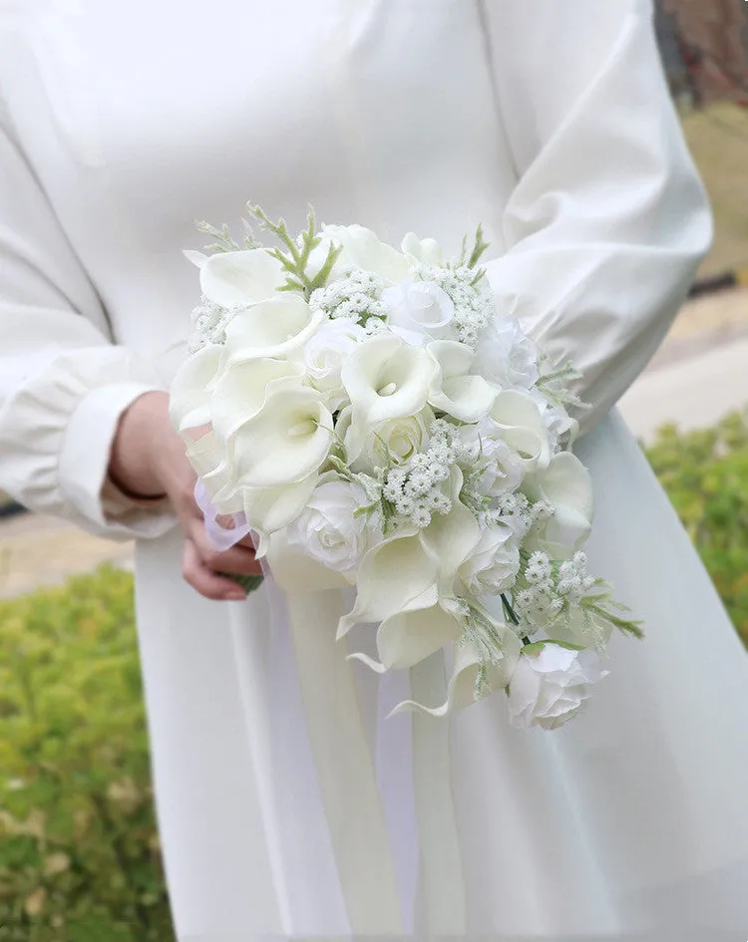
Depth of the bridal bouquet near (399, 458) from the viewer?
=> That's 96.7 centimetres.
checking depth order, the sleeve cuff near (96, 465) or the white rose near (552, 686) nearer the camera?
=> Should be the white rose.
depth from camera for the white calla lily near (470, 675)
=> Estimated at 99.3 centimetres.
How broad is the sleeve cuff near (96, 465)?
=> Best guess: 10.0 centimetres.
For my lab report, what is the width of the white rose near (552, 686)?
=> 5.5 centimetres wide.
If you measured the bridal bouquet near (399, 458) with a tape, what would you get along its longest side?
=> 31.3 centimetres or so.
